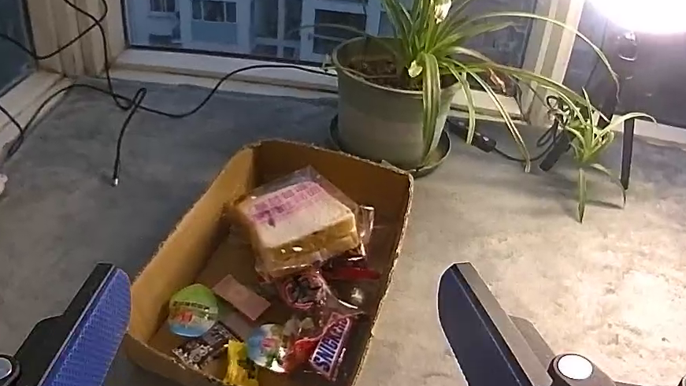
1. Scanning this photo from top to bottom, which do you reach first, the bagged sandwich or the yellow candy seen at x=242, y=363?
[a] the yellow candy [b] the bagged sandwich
b
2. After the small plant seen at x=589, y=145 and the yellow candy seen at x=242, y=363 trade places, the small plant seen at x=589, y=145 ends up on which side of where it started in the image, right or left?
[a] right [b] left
b
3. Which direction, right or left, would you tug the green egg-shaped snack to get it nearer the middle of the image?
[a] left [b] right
b
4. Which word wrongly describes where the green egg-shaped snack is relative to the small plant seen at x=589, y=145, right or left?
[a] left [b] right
b
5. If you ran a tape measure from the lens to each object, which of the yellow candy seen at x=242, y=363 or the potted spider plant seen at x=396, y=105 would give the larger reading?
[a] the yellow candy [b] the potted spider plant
b
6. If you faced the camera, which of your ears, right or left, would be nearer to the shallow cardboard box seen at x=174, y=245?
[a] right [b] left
a
